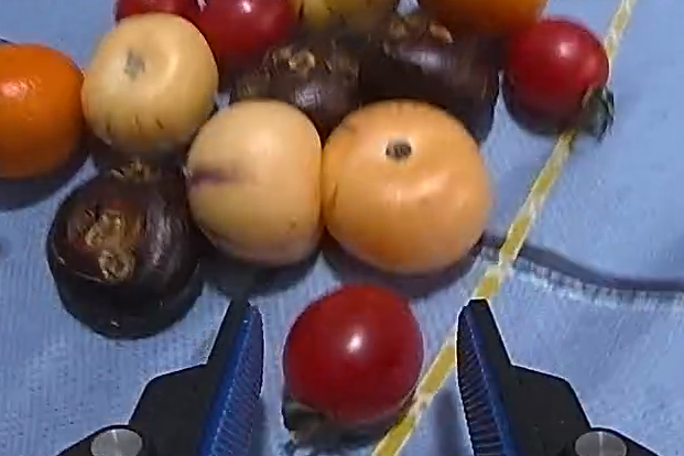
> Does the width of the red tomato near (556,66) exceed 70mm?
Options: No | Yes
No
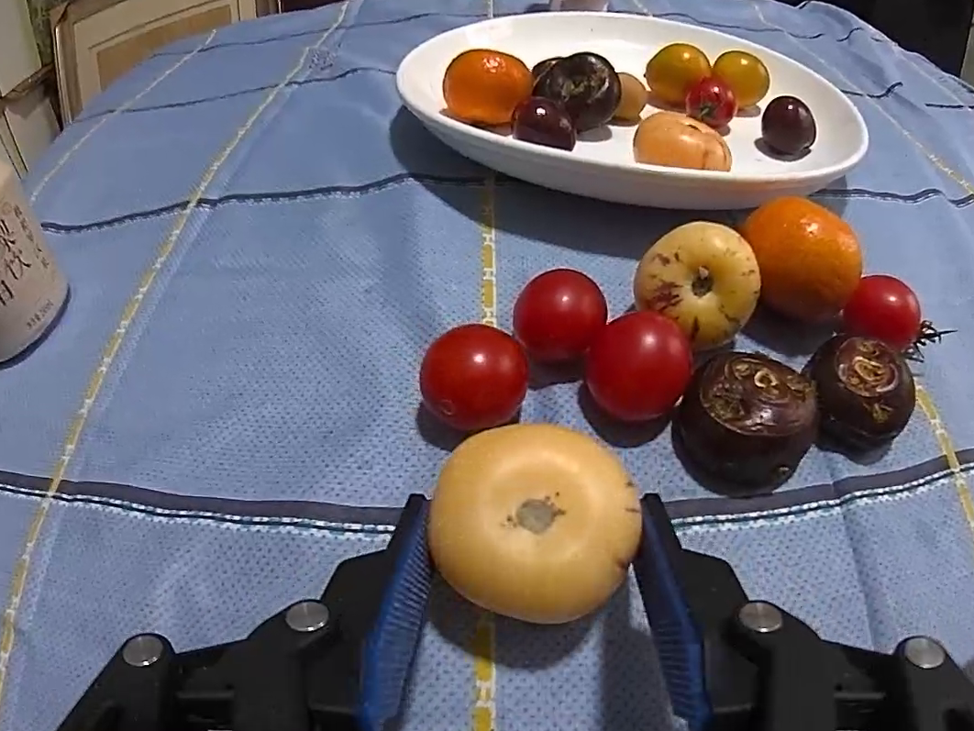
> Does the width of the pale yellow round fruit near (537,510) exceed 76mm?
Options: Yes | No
No
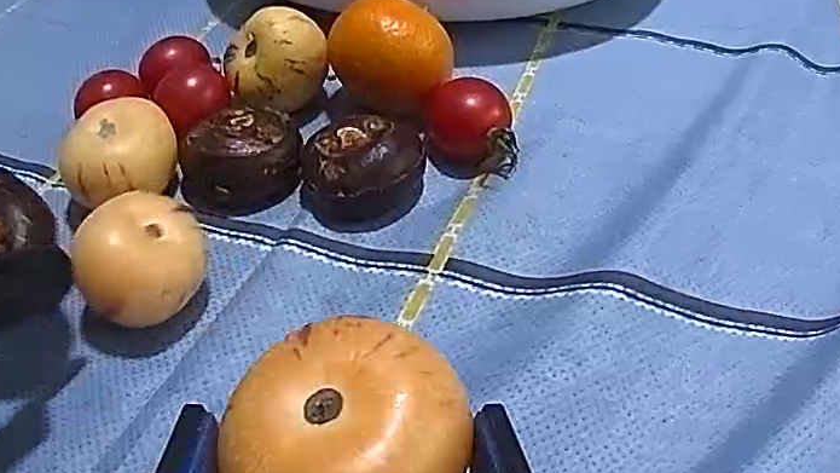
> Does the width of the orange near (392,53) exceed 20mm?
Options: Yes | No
Yes
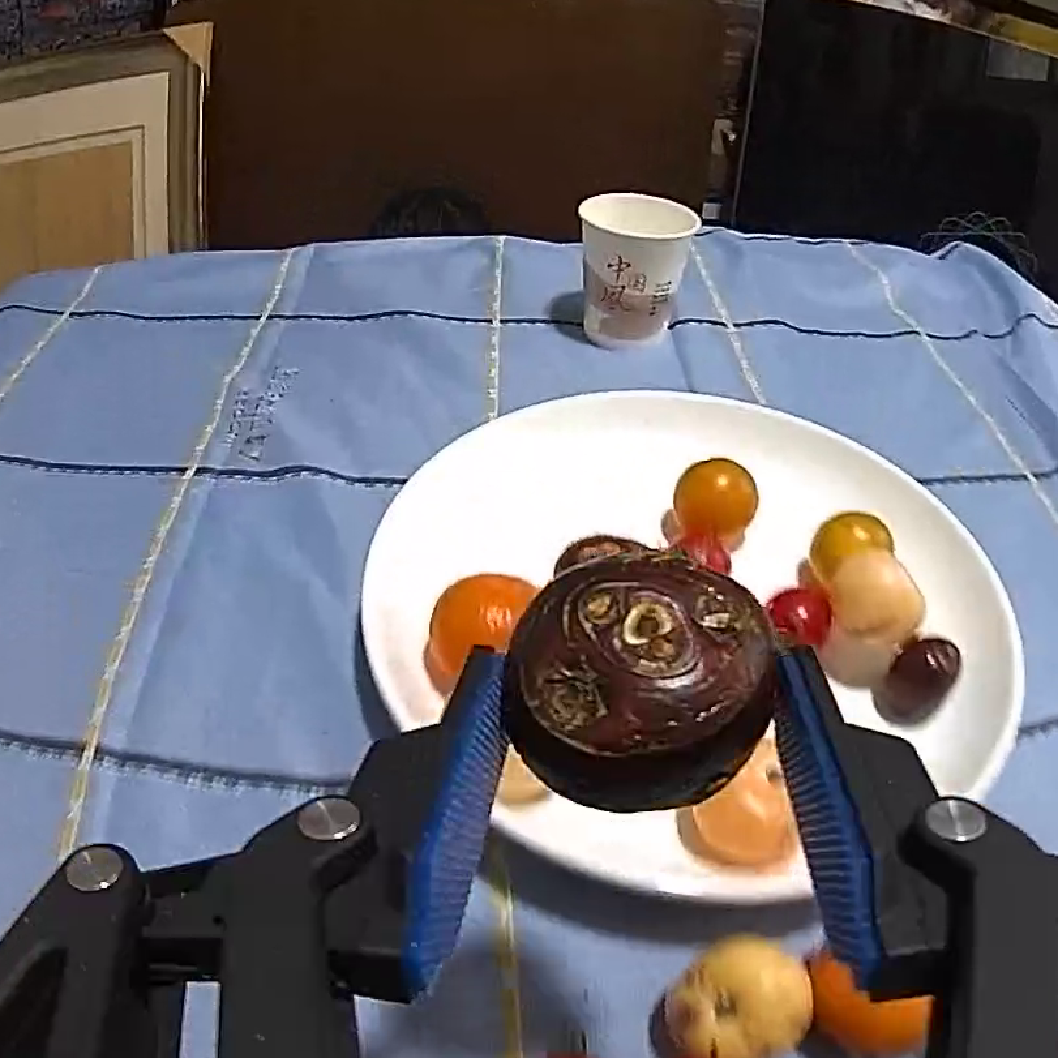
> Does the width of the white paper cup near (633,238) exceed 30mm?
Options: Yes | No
Yes
